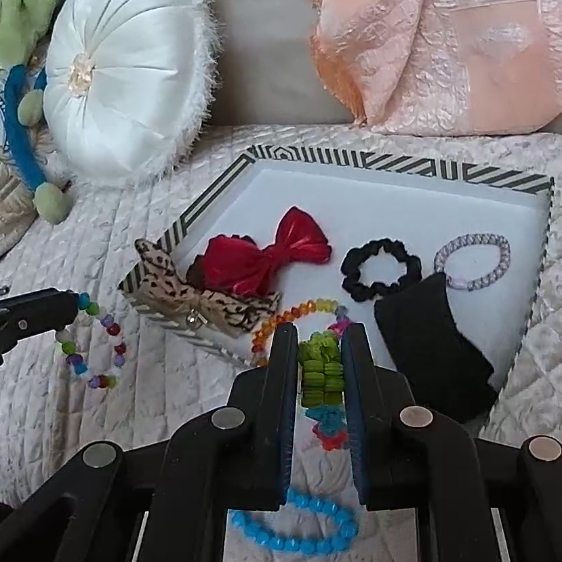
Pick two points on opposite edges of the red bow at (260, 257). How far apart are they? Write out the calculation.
Real span ≈ 10.9 cm
Edges: (205, 278), (323, 234)
Span in pixels = sqrt((323 - 205)^2 + (278 - 234)^2) = 126 px
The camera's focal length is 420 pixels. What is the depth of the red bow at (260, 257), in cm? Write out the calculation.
Depth = focal length * real span / span in pixels = 420 * 10.9 / 126 = 36.3 cm
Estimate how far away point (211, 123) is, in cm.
70.9
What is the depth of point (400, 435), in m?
0.073
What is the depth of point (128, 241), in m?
0.487
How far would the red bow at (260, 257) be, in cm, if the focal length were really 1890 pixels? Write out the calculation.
Depth = focal length * real span / span in pixels = 1890 * 10.9 / 126 = 163.5 cm
